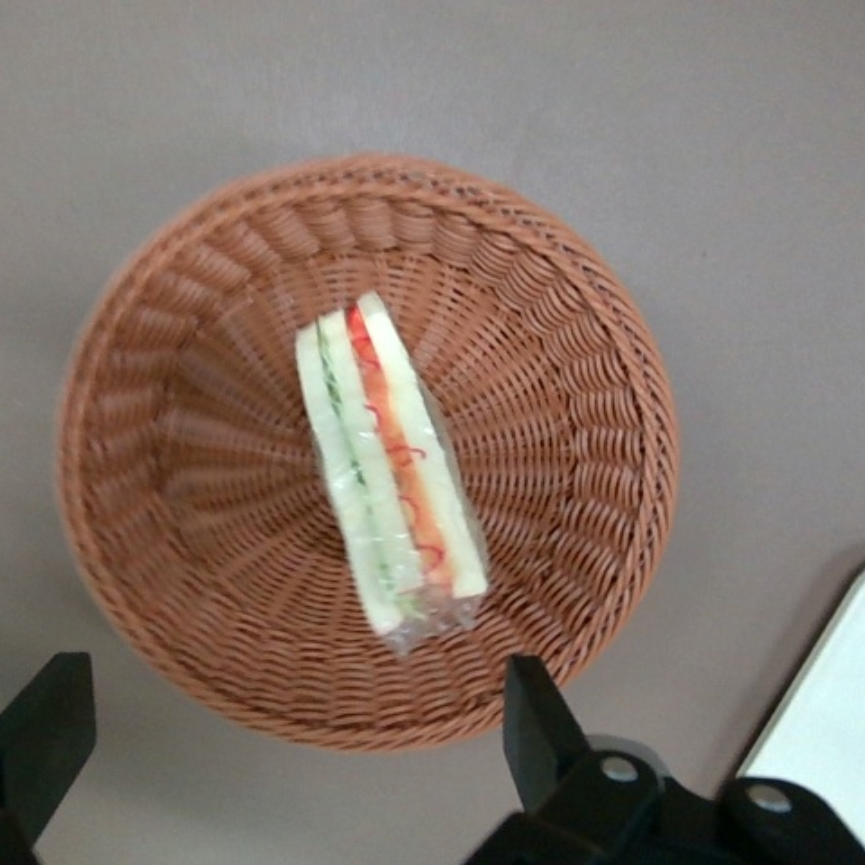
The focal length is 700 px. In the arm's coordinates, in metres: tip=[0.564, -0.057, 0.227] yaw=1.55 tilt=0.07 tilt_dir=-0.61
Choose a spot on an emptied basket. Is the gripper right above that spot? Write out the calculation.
Emptied basket: pixel (200, 523)
Going straight down, the gripper lands at: (336, 502)
Offset right in the image ≈ -0.080 m
Offset up in the image ≈ -0.040 m
Image right, in the arm's axes = (cos(yaw), sin(yaw)) = (cos(1.55), sin(1.55)) = (0.021, 1.000)
Image up, in the arm's axes = (-sin(yaw), cos(yaw)) = (-1.000, 0.021)
Move = offset right · image right + offset up · image up = -0.080 · (0.021, 1.000) + (-0.040) · (-1.000, 0.021) = (0.038, -0.081) m
Goal = tip + move = (0.564, -0.057) + (0.038, -0.081) = (0.602, -0.138) m
Length of the move = √(0.038² + (-0.081)²) = 0.089 m
Lined up (within 0.02 m)? 0.089 ≥ 0.02, so no
